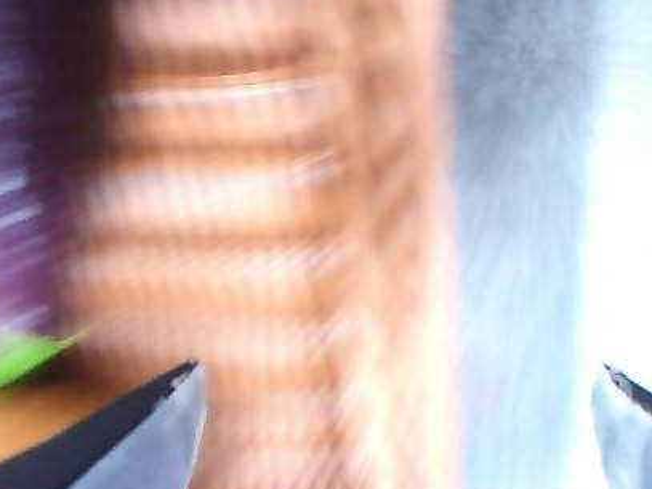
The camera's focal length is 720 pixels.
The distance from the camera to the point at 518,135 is 15.7 centimetres.
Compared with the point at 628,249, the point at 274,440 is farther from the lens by 5.2 centimetres.
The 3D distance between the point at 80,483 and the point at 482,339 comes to 11.4 centimetres.
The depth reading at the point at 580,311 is 17.0 centimetres.
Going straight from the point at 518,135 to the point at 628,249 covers 3.7 centimetres.
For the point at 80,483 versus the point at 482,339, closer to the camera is the point at 80,483.
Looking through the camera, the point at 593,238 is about 16.1 centimetres away.
